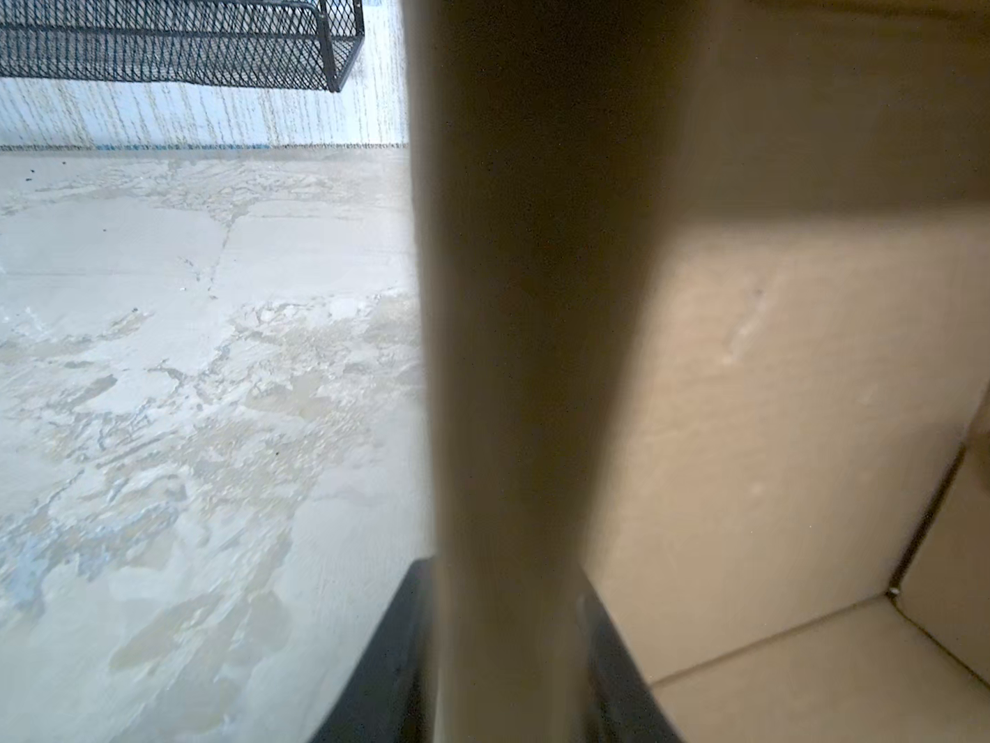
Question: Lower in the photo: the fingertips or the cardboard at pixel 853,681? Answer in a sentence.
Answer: In the photo, the cardboard at pixel 853,681 appears lower than the fingertips.

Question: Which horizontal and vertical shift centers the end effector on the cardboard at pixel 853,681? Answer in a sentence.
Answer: The move is 103 millimetres right and 59 millimetres down.

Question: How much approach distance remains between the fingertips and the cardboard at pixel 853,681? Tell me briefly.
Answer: 12 millimetres forward.

